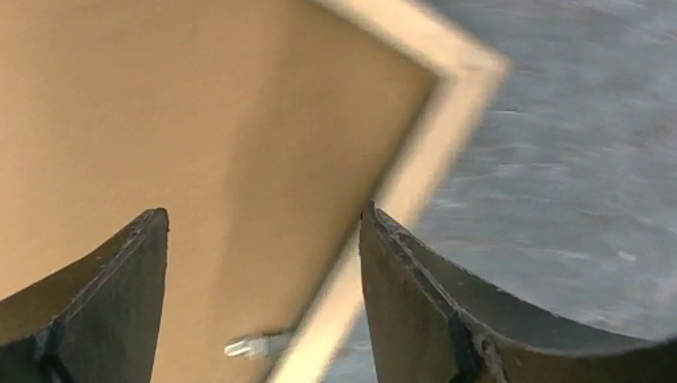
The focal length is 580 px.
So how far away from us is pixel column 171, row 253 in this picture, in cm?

It's 20.1 cm away.

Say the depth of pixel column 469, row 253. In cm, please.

The depth is 23.8 cm.

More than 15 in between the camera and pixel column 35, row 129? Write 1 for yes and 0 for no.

0

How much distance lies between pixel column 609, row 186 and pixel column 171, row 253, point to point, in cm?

About 17.5 cm.

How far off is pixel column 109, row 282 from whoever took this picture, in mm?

It's 91 mm away.

